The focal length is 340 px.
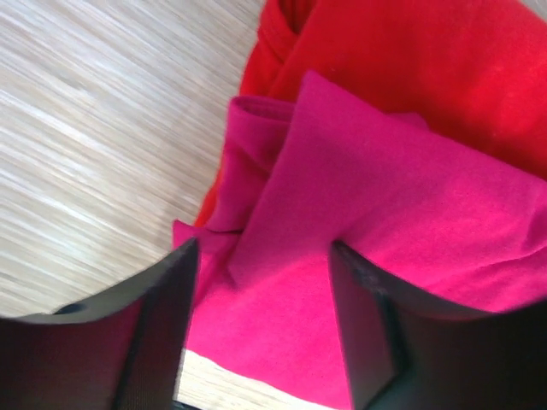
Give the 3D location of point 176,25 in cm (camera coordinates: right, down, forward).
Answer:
(-4.4, -8.1, 14.9)

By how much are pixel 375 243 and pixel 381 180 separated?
3.2cm

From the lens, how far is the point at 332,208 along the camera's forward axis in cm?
13.2

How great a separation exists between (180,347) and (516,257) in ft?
0.465

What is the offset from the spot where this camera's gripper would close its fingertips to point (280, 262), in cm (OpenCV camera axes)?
(0.6, 0.6, -0.2)

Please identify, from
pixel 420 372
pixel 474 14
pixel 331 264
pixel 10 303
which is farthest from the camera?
pixel 10 303

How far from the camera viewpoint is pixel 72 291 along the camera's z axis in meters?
0.245

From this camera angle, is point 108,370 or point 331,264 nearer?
point 108,370

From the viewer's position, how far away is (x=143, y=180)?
0.631ft

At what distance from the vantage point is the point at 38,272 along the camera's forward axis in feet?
0.771

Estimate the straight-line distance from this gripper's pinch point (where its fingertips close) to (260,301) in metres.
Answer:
0.037

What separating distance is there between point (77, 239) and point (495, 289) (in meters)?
0.243

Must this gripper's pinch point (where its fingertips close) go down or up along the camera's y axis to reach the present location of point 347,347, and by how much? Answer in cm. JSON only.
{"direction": "down", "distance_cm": 3.2}

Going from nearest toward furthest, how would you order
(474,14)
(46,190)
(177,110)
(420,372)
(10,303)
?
(420,372) < (474,14) < (177,110) < (46,190) < (10,303)

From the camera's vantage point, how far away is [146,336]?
8.6 centimetres

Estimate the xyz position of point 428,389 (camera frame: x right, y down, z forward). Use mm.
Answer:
(31, 36, 66)

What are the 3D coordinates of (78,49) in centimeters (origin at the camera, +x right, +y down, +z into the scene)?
(-9.2, -7.4, 15.6)

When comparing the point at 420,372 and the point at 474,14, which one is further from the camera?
the point at 474,14

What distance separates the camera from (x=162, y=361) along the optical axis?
9.9 centimetres

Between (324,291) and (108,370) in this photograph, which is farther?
(324,291)

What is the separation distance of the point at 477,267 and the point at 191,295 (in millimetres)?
126

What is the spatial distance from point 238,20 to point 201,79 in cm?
3.2

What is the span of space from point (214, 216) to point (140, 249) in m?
0.097

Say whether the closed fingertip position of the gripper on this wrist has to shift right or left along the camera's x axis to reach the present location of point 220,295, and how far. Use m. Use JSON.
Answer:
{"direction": "left", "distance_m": 0.023}

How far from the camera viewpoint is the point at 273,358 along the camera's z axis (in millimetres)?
201

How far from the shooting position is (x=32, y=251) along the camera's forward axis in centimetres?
22.5

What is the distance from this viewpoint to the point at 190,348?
195mm
